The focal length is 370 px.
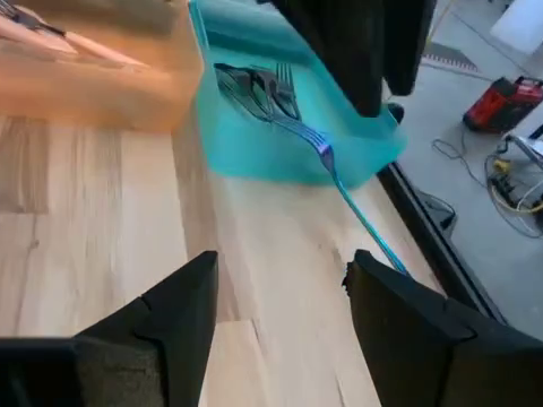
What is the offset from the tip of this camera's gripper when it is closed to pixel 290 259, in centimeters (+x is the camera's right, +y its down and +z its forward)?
(1.1, 2.5, 18.2)

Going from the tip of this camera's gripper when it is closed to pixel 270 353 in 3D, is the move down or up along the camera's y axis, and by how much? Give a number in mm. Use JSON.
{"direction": "down", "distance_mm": 76}

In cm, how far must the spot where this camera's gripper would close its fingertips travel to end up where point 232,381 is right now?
13.6

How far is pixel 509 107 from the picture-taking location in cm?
293.5

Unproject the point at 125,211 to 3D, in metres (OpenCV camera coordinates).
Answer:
(-0.107, 0.006, 0.261)

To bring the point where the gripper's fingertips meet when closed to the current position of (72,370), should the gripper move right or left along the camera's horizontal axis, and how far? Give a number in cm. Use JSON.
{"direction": "left", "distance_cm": 2.2}

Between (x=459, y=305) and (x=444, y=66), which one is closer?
(x=459, y=305)

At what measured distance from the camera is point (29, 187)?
0.243 m

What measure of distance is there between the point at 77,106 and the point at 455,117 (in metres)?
3.352

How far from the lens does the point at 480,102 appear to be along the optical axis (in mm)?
3037

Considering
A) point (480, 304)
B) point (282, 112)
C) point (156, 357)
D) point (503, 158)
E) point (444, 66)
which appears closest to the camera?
point (156, 357)

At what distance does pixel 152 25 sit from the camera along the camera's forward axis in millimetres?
408

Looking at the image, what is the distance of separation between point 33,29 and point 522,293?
2180 mm

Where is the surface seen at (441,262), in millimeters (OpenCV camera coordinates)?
(155, 54, 344)

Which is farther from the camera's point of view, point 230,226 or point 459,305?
point 230,226

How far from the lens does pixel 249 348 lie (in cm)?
23.0

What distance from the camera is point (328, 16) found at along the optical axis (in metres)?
0.158

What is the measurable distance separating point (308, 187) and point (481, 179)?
2.567 metres

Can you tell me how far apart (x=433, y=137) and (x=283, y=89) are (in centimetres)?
255.5

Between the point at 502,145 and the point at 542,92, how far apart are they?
1.669ft

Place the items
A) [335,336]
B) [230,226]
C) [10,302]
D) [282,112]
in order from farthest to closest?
[282,112] → [230,226] → [335,336] → [10,302]

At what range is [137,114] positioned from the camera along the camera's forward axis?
303 mm

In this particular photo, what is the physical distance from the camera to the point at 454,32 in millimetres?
4668

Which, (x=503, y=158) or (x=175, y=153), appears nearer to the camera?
(x=175, y=153)

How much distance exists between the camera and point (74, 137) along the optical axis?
28.8cm

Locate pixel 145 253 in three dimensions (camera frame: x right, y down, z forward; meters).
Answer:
(-0.086, 0.034, 0.245)

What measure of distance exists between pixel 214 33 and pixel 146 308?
1.530ft
